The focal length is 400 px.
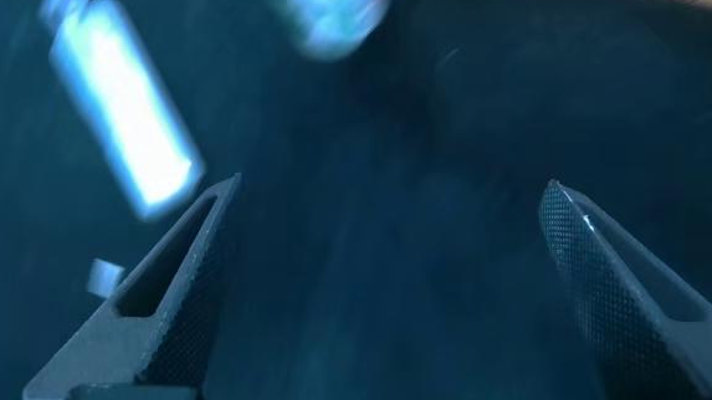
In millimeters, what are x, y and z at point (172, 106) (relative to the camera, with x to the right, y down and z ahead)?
(-115, -59, 257)

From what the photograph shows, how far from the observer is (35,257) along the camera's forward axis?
0.866ft

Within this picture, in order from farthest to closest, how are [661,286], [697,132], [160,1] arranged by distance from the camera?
[160,1] → [697,132] → [661,286]

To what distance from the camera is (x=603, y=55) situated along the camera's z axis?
23.2 centimetres

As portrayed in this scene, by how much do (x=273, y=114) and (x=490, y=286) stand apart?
166 millimetres

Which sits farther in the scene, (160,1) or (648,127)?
(160,1)

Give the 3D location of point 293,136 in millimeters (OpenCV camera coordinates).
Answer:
(-38, -39, 249)

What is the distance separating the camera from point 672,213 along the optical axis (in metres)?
0.225

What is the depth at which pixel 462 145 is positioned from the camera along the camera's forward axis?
0.239 meters

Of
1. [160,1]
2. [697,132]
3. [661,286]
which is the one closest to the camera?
[661,286]

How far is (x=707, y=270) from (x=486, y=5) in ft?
0.651

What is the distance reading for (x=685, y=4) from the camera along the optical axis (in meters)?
0.228

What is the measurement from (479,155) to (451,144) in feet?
0.057

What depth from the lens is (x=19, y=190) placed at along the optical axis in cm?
26.6

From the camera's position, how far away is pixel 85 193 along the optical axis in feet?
0.857

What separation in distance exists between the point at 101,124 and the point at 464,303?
253 millimetres

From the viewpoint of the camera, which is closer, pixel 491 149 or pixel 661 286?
pixel 661 286

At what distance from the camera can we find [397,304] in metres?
0.239

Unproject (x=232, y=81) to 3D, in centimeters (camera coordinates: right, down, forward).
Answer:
(-7.6, -7.3, 25.3)

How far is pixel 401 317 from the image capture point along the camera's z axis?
0.239m

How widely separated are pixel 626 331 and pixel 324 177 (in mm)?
186

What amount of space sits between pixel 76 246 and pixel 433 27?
0.864 feet

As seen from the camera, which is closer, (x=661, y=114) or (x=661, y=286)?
(x=661, y=286)
